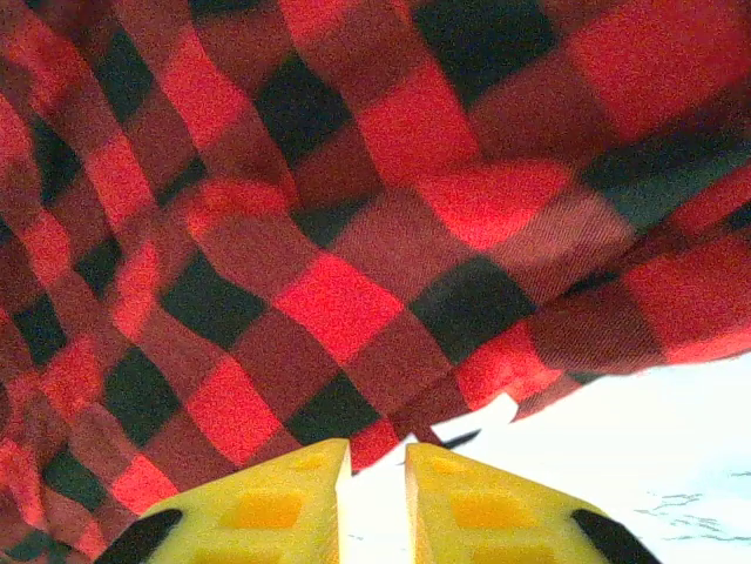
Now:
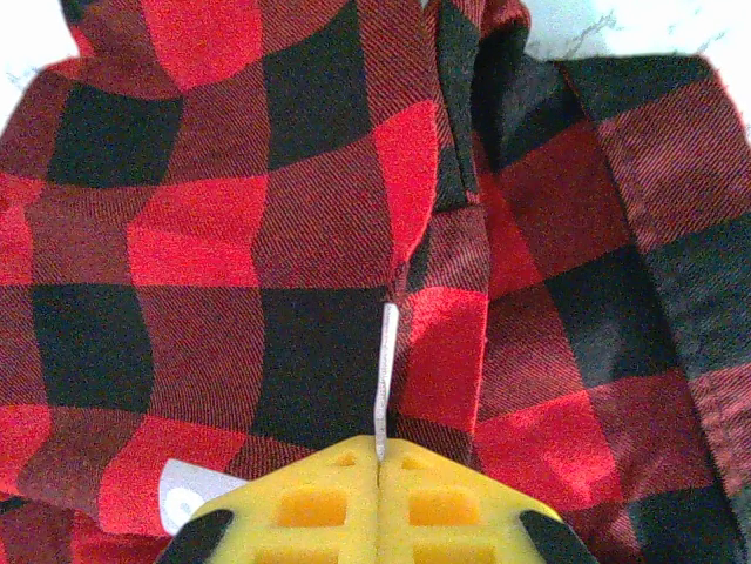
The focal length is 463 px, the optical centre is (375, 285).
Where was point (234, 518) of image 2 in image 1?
on the gripper
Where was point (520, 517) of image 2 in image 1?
on the gripper
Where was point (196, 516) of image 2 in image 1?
on the gripper
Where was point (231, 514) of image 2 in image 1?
on the gripper
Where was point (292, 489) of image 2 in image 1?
on the gripper
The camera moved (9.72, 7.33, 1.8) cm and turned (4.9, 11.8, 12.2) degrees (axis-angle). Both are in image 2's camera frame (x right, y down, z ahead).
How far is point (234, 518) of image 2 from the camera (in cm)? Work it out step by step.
Match in image 1: it moves with the camera, so can't triangulate
Depth by eye ~ 6.1 cm
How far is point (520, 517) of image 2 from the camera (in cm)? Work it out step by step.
Match in image 1: it moves with the camera, so can't triangulate
Depth by eye ~ 6.2 cm
